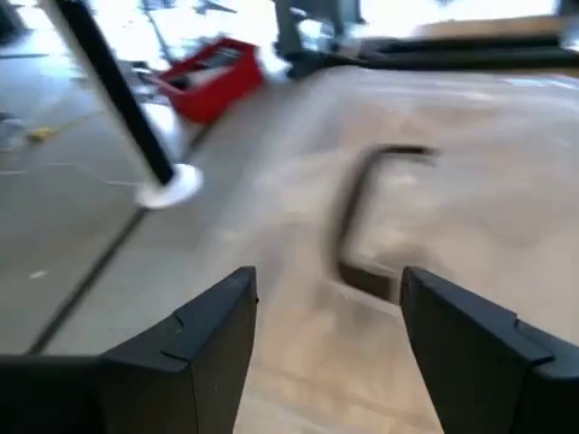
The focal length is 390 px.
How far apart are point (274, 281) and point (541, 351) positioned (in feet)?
1.098

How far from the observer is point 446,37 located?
0.618 meters

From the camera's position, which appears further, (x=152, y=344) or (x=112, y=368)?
(x=152, y=344)

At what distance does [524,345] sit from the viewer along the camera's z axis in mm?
63

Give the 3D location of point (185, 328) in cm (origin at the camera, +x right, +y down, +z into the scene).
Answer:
(-1.9, 2.0, 6.9)

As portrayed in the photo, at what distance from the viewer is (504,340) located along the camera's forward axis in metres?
0.064

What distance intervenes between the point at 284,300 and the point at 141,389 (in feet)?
1.085

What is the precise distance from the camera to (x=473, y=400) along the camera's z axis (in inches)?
2.75

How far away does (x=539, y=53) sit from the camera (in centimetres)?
53.5

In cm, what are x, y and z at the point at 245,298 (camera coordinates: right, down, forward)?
(-1.0, 1.9, 9.0)

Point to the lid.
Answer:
(498,181)

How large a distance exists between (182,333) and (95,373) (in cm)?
3.2

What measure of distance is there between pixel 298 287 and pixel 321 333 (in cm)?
5.4

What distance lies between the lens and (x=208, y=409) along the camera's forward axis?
6.7 cm

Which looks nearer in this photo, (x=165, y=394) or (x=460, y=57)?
(x=165, y=394)

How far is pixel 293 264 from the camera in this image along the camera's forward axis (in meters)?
0.397

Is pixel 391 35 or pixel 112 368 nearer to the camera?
pixel 112 368

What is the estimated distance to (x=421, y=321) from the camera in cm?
9.0
